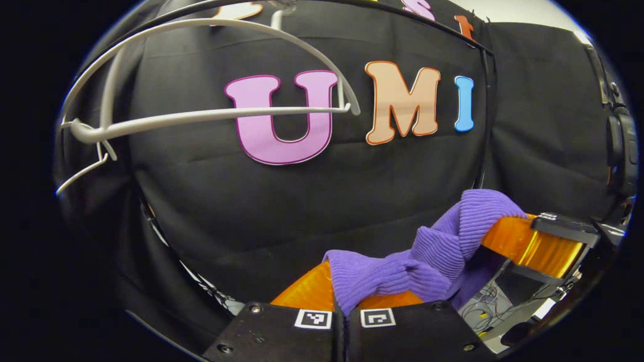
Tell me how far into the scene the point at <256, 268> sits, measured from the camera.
59.3cm.

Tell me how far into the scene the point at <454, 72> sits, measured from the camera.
57.4cm.

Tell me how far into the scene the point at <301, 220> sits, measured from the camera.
60.2cm.

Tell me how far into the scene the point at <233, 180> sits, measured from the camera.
50.6cm.

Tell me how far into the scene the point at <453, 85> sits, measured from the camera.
59.2cm.

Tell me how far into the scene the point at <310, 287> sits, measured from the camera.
10.0cm.

